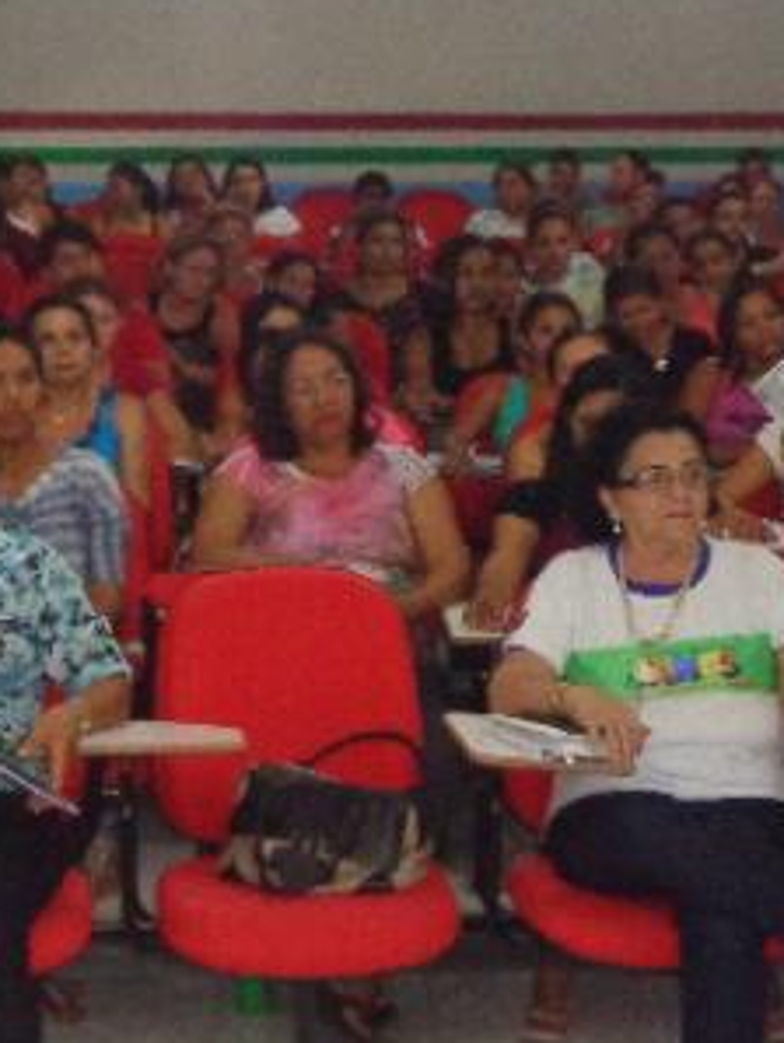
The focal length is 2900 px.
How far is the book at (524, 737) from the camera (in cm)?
430.5
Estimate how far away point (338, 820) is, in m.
4.42
